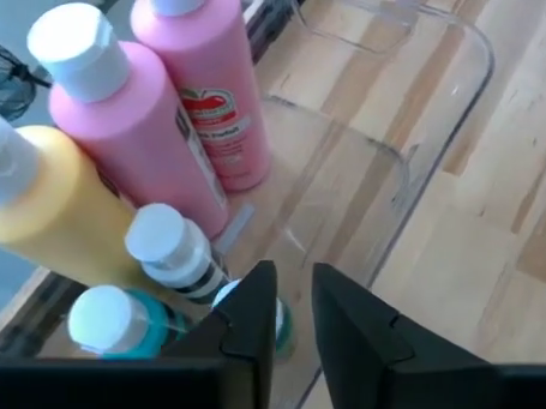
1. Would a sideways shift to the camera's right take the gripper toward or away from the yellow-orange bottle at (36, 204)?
away from
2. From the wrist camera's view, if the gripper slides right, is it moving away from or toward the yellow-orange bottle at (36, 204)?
away from
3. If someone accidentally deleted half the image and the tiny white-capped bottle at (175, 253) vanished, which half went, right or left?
left
